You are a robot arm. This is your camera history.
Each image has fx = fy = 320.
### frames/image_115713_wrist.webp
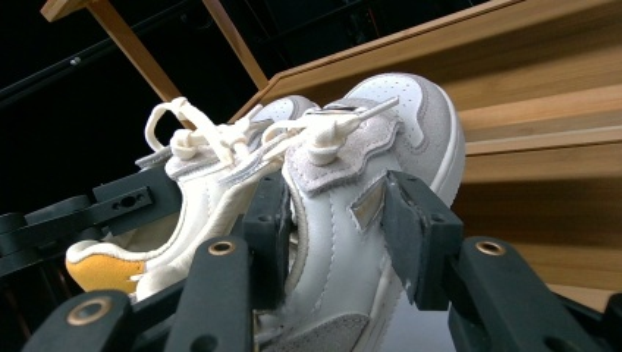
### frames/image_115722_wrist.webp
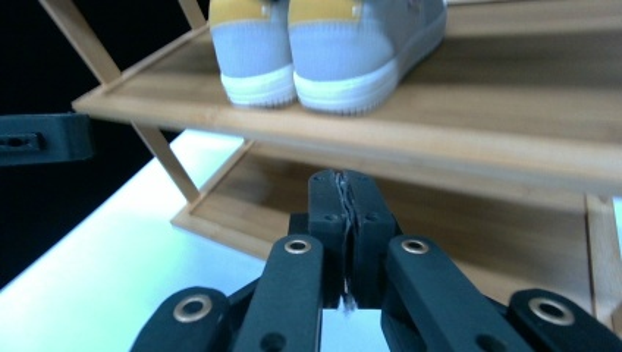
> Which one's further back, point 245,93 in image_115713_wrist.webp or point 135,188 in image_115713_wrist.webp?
point 245,93 in image_115713_wrist.webp
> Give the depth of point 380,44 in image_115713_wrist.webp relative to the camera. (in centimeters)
37
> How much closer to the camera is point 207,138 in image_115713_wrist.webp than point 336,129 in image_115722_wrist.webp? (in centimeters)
3
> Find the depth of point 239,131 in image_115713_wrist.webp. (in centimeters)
16
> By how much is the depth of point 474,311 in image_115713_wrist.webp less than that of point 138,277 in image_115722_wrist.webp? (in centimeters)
31
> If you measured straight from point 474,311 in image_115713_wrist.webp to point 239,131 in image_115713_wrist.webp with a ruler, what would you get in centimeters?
13
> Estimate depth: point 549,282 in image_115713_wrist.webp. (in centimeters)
27
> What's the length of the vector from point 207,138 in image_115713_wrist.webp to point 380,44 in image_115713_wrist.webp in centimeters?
30
